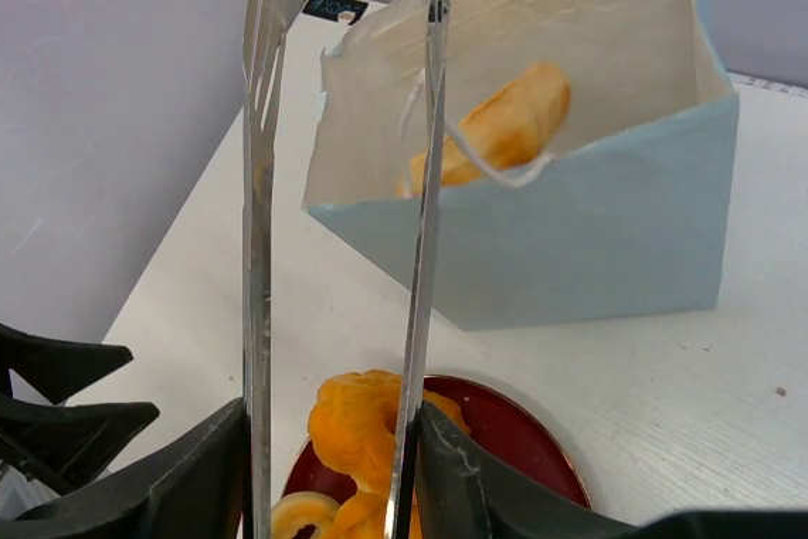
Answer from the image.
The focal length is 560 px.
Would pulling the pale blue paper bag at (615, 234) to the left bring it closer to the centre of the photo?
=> yes
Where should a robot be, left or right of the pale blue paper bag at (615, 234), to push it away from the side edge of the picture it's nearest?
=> right
